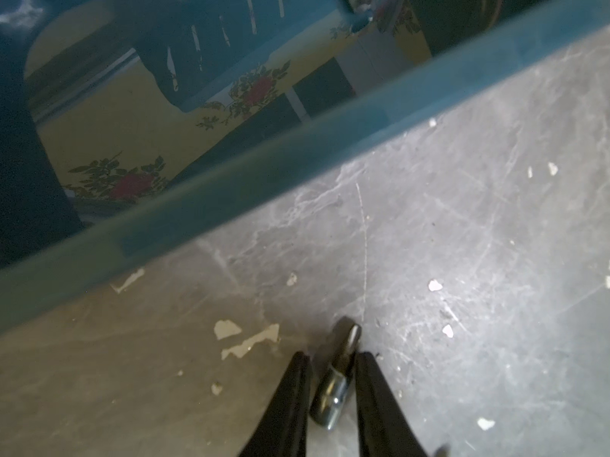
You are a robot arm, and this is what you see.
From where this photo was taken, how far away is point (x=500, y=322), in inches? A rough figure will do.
4 inches.
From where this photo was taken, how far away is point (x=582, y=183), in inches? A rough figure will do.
4 inches.
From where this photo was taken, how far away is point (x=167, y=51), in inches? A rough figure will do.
4 inches.
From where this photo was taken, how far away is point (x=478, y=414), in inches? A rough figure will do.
4 inches.
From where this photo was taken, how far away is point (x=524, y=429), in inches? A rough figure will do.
4 inches.
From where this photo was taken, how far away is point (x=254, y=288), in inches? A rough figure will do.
4 inches.
